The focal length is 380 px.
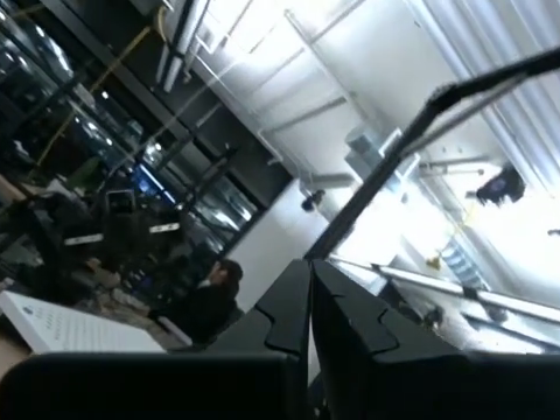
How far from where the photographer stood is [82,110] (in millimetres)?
4181

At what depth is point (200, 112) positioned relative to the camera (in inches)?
182.10

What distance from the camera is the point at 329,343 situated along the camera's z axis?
0.08 meters

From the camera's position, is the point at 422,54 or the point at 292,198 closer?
the point at 422,54

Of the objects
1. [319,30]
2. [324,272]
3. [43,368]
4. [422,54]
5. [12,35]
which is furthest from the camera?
[12,35]

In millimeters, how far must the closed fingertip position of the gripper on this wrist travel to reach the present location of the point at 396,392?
60

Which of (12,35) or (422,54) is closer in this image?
(422,54)

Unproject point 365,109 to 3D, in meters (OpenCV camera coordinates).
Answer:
(0.718, -0.846, 3.182)

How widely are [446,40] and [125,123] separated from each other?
11.624 feet

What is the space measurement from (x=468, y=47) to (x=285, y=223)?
318.8 centimetres

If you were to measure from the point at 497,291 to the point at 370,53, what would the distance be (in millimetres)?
2412

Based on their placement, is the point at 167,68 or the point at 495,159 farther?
the point at 167,68

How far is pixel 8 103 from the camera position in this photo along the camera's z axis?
3949mm

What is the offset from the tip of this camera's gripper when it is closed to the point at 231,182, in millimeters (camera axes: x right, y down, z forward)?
(-610, -357, 4567)

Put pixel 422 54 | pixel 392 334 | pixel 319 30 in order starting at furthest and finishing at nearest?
1. pixel 319 30
2. pixel 422 54
3. pixel 392 334

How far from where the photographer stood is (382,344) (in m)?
0.06

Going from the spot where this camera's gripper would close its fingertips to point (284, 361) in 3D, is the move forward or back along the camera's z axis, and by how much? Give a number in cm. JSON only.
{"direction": "back", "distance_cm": 7.5}

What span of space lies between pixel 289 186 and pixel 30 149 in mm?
2959

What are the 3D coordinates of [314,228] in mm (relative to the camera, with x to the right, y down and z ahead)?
(450, 240, 4982)

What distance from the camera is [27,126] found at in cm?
399.1

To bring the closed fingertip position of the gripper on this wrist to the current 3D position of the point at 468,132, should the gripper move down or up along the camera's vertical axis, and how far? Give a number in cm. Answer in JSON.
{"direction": "up", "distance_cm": 56.1}

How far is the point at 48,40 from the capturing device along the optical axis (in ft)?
13.52

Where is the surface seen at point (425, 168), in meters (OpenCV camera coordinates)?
(1.220, -0.347, 3.186)

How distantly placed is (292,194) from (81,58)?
115.09 inches

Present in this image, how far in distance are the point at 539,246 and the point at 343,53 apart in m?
2.03

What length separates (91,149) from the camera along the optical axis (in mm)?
4178

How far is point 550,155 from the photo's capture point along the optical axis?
7.080 ft
